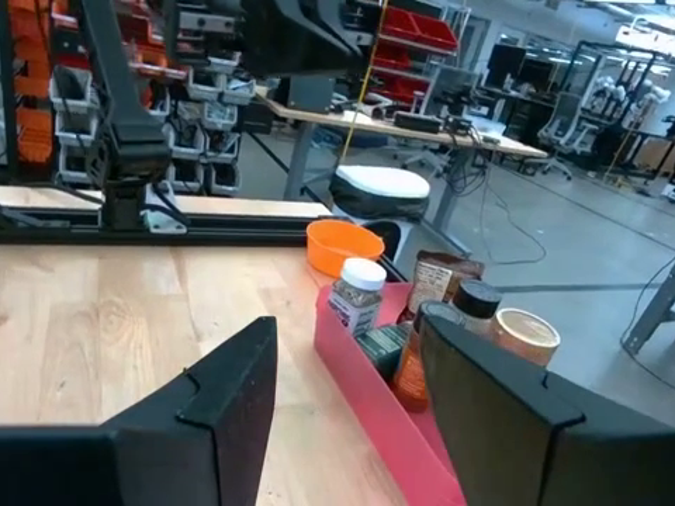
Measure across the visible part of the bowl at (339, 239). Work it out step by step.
Actual span ≈ 11.7 cm
Edge pixels: (307, 248), (384, 248)
Span in pixels = 384 − 307 = 77 px
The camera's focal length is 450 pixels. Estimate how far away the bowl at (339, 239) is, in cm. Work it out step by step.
Depth = focal length × actual span / span in pixels = 450 × 11.7 / 77 = 68.4 cm
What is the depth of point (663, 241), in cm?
432.8
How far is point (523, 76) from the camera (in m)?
5.232
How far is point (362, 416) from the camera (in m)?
0.419
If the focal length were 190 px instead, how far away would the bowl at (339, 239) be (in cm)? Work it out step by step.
Depth = focal length × actual span / span in pixels = 190 × 11.7 / 77 = 28.9 cm
